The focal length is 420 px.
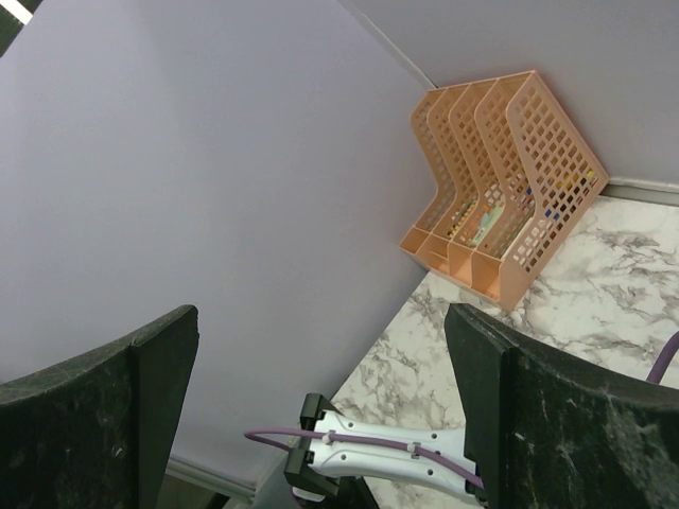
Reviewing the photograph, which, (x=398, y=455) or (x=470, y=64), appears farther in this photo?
(x=470, y=64)

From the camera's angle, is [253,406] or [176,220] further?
[253,406]

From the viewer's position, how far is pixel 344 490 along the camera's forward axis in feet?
2.551

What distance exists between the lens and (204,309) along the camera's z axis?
0.911m

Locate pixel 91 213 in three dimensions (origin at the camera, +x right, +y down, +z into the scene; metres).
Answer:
(-0.477, -0.082, 0.791)

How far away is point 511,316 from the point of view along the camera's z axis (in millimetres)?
769

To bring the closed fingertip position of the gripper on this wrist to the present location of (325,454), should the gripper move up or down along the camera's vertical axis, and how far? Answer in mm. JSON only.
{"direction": "down", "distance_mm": 190}

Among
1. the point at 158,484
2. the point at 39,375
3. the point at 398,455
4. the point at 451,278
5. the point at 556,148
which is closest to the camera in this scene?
the point at 39,375

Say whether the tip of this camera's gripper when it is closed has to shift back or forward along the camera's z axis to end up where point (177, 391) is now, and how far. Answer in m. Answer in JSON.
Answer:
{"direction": "back", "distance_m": 0.023}

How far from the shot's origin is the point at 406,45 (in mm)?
870

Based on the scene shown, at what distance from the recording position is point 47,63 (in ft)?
2.334

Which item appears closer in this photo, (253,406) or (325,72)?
(325,72)

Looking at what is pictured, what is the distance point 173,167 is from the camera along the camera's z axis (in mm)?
818

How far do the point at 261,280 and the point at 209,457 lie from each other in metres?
0.465

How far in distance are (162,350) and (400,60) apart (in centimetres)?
93.4

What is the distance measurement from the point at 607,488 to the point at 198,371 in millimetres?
977

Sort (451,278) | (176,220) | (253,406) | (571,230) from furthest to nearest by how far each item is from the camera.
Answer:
(253,406) > (451,278) > (176,220) > (571,230)

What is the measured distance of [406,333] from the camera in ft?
3.159

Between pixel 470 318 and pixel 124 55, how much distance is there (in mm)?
845

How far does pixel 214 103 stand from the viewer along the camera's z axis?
0.813 m

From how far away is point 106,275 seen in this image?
2.716 feet

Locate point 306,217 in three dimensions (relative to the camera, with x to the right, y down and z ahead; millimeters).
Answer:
(-79, -86, 935)

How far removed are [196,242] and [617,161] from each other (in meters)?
0.815

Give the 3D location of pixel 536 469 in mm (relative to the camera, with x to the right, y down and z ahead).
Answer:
(40, 43, 84)

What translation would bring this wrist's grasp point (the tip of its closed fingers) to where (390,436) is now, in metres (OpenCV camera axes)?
(0.058, 0.168, 0.281)

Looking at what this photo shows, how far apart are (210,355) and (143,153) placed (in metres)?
0.456

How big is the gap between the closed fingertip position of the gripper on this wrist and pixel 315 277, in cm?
83.4
